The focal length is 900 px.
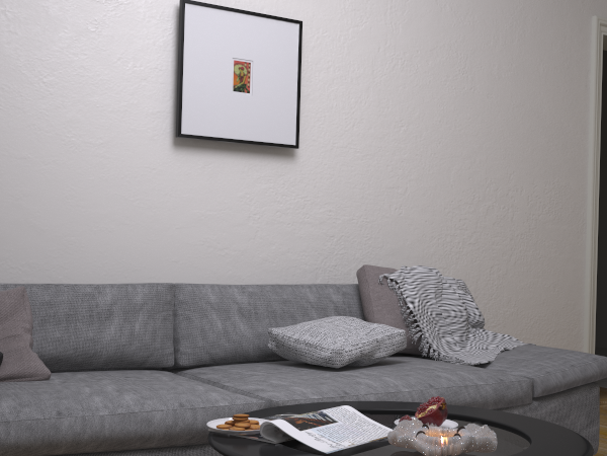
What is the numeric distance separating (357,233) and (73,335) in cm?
155

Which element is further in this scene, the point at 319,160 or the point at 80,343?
the point at 319,160

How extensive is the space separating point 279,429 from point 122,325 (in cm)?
132

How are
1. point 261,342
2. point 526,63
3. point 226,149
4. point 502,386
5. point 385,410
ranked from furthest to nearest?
point 526,63 → point 226,149 → point 261,342 → point 502,386 → point 385,410

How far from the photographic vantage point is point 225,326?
139 inches

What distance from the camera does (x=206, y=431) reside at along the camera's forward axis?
2636mm

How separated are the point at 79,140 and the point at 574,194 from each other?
2.79m

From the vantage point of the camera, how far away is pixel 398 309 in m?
3.78

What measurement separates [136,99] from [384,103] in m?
1.25

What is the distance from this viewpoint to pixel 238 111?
3.91 meters

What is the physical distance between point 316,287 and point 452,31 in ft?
5.32

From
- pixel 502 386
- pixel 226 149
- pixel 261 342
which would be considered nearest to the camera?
pixel 502 386

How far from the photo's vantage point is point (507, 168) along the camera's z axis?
476 centimetres

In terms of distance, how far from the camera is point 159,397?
8.80 ft

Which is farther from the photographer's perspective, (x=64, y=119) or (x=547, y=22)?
(x=547, y=22)

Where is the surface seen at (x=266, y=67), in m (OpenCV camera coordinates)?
(-0.16, -0.71, 3.98)

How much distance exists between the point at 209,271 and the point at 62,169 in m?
0.75

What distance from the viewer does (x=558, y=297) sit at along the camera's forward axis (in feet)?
16.2

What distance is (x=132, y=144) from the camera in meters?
3.75

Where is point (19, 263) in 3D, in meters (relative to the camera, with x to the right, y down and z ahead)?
(-1.09, 0.14, 3.53)

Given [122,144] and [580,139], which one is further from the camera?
[580,139]

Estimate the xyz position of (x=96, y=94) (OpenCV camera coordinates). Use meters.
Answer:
(-0.83, -0.53, 3.68)

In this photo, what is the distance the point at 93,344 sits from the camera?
10.7 feet
